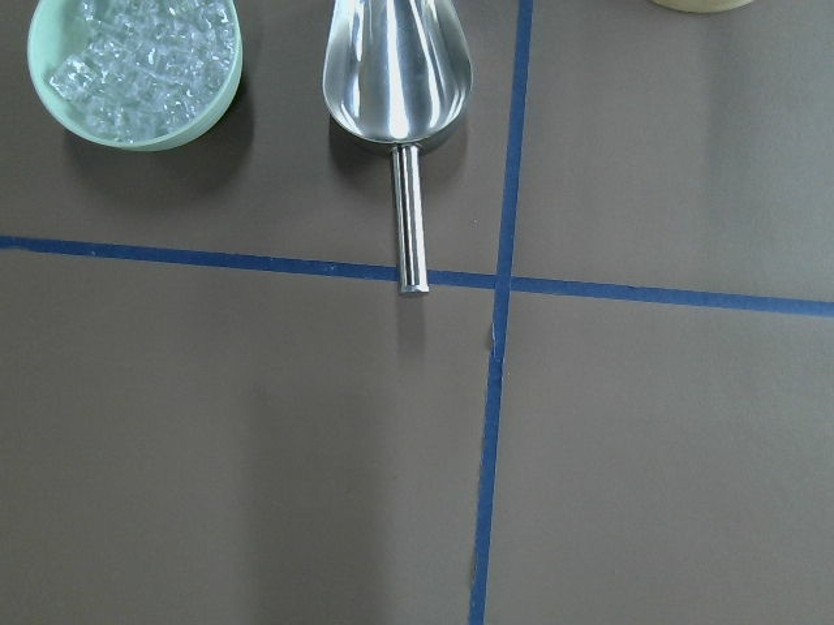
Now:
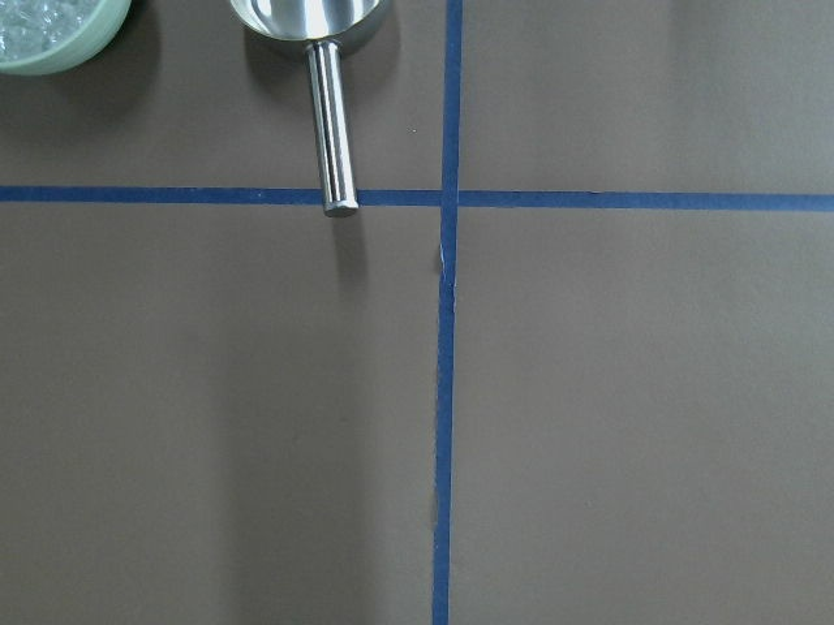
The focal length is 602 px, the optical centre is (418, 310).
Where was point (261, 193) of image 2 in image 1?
[334, 266]
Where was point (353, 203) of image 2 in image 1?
[426, 288]
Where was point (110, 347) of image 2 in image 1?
[184, 396]
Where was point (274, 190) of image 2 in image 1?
[345, 265]
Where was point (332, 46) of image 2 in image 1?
[414, 149]
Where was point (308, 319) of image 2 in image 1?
[368, 383]
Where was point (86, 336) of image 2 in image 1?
[163, 385]
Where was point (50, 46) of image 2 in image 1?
[166, 130]
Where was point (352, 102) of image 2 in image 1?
[421, 192]
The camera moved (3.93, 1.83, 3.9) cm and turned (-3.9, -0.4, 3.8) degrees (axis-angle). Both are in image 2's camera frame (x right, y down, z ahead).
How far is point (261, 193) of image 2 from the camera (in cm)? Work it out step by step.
Same point in image 1: (334, 266)
Lens distortion: small
With the camera's turn undone = (334, 266) rotated by (3.9, 0.4, -3.8) degrees = (334, 230)
Shift in x = 334 - 261 = 73 px
Pixels from centre = 334 - 418 = -84 px
Depth = (focal length × move right - pixels from centre × move ahead) / shift = (602 × 3.93 - (-84) × 3.9) / 73 = (2365.86 - (-327.6)) / 73 = 2693.46 / 73 = 36.9 cm
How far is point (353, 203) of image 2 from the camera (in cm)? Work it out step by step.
Same point in image 1: (426, 288)
Lens distortion: small
With the camera's turn undone = (426, 288) rotated by (3.9, 0.4, -3.8) degrees = (427, 246)
Shift in x = 427 - 353 = 74 px
Pixels from centre = 427 - 418 = 9 px
Depth = (focal length × move right - pixels from centre × move ahead) / shift = (602 × 3.93 - 9 × 3.9) / 74 = (2365.86 - 35.1) / 74 = 2330.76 / 74 = 31.5 cm
